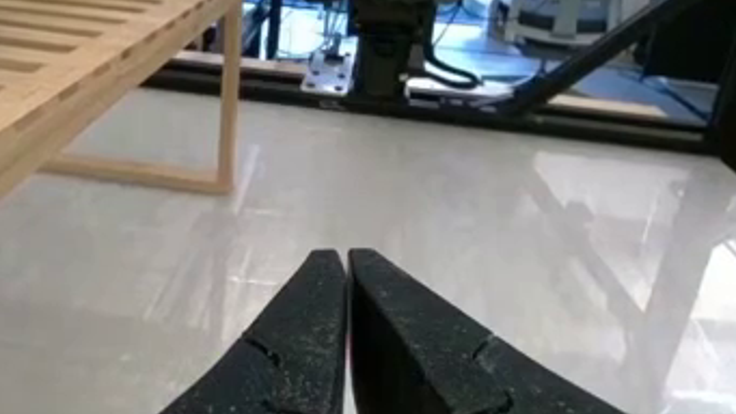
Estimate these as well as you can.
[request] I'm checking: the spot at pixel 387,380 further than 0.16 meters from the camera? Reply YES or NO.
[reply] NO.
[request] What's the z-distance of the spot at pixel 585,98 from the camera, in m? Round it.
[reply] The estimated depth of the spot at pixel 585,98 from the camera is 0.91 meters.
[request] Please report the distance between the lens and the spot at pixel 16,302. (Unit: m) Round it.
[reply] The spot at pixel 16,302 lies at roughly 0.39 meters from the camera.
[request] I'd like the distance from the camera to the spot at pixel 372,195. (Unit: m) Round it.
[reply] The spot at pixel 372,195 appears at a camera distance of 0.61 meters.
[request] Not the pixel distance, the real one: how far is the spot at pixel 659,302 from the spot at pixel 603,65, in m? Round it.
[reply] The straight-line distance between the spot at pixel 659,302 and the spot at pixel 603,65 is 0.37 meters.
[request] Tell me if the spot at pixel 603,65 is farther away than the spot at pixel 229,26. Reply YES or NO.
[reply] YES.
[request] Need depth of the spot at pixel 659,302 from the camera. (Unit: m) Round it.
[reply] The spot at pixel 659,302 is at a depth of 0.52 meters.
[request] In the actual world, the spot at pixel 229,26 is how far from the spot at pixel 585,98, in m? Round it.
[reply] A straight line from the spot at pixel 229,26 to the spot at pixel 585,98 would be 0.56 meters long.
